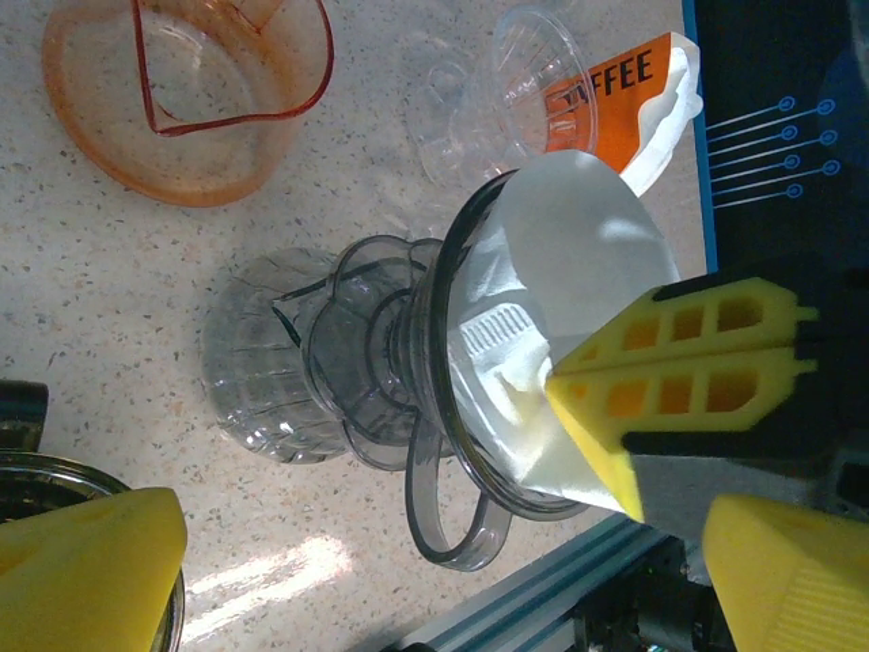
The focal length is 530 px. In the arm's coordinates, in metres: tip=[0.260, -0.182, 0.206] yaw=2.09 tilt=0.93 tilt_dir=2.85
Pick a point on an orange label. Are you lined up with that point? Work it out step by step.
Orange label: pixel (632, 78)
Spot straight below the gripper: (139, 437)
Error right in the image ≈ 0.296 m
Error up in the image ≈ 0.255 m
Image right, in the arm's axes = (cos(yaw), sin(yaw)) = (cos(2.09), sin(2.09)) = (-0.496, 0.868)
Image up, in the arm's axes = (-sin(yaw), cos(yaw)) = (-0.868, -0.496)
Move = error right * image right + error up * image up = 0.296 * (-0.496, 0.868) + 0.255 * (-0.868, -0.496) = (-0.368, 0.130) m
Goal = tip + move = (0.260, -0.182) + (-0.368, 0.130) = (-0.108, -0.052) m
Length of the move = sqrt((-0.368)^2 + 0.130^2) = 0.390 m
Lined up (within 0.02 m)? 0.390 >= 0.02, so no
